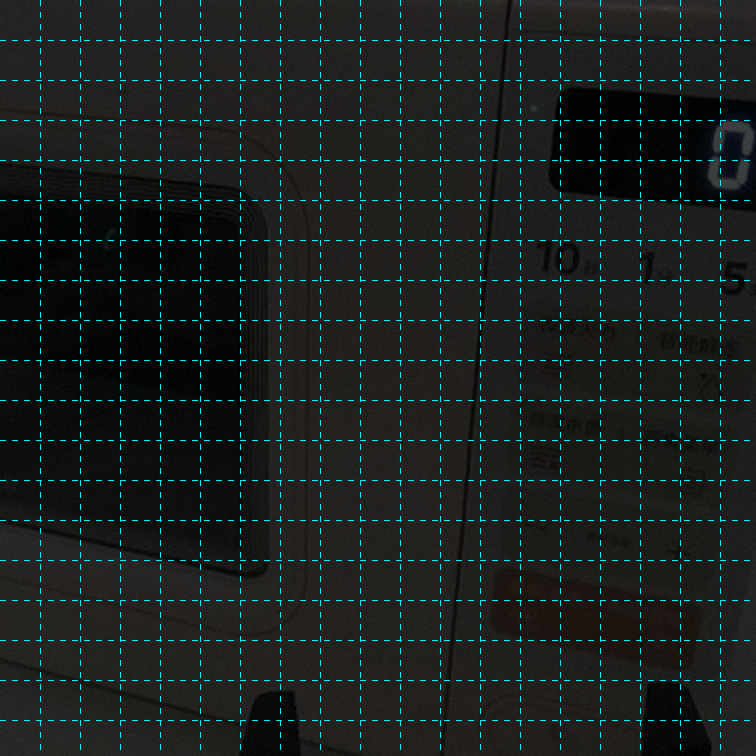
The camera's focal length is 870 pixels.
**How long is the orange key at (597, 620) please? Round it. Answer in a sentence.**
From one end to the other, the orange key at (597, 620) is roughly 6 cm.

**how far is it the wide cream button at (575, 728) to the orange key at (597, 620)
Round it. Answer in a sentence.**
A straight line from the wide cream button at (575, 728) to the orange key at (597, 620) would be 4 cm long.

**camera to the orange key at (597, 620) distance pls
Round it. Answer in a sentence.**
Measured from the camera, the orange key at (597, 620) is 26 cm away.

